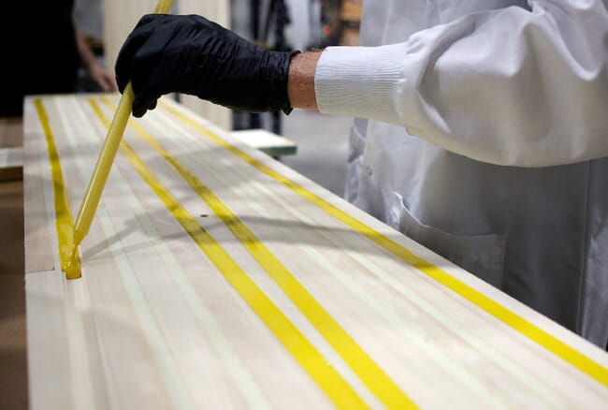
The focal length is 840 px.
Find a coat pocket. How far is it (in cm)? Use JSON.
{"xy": [454, 244], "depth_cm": 92.5}
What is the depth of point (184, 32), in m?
0.878
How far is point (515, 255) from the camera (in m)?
0.936
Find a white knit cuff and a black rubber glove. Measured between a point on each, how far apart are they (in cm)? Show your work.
White knit cuff: at (360, 81), depth ~ 83.7 cm
Black rubber glove: at (201, 65), depth ~ 87.6 cm
Gap across the image ~ 16.5 cm
Depth gap = 87.6 - 83.7 = 3.9 cm
Total distance = sqrt(gap across the image**2 + depth gap**2) = sqrt(16.5**2 + 3.9**2) = 17.0 cm
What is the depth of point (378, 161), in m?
1.042
